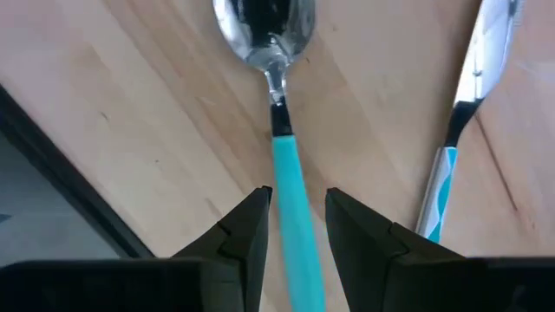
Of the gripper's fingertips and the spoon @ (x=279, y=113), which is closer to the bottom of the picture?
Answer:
The gripper's fingertips are nearer the bottom of the picture than the spoon @ (x=279, y=113).
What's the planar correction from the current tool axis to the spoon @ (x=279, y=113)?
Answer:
You'd move 0.3 in left and 1.2 in up.
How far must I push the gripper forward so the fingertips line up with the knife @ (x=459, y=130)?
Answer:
About 0.9 in.
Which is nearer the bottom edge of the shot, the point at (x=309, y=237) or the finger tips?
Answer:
The point at (x=309, y=237) is closer to the bottom edge than the finger tips.
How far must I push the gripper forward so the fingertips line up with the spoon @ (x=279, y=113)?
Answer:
About 1.0 in.
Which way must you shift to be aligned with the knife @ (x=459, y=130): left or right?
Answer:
For the knife @ (x=459, y=130), it's right.
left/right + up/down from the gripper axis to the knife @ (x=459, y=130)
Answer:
Shift 2.7 in right and 0.9 in up.
